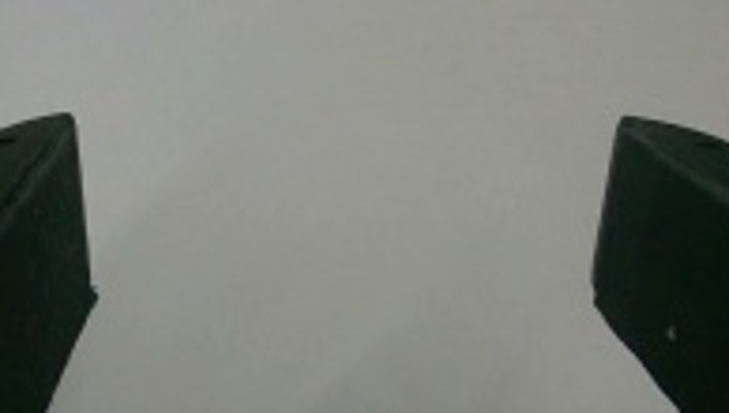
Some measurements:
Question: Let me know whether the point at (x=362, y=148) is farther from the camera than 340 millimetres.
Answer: No

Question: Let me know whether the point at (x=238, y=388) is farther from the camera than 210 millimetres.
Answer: No

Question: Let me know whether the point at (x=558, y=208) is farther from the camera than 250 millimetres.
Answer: No

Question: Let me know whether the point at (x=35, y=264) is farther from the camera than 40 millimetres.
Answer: Yes

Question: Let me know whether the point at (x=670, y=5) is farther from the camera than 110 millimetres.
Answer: Yes

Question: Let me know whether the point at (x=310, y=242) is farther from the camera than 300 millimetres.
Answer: No

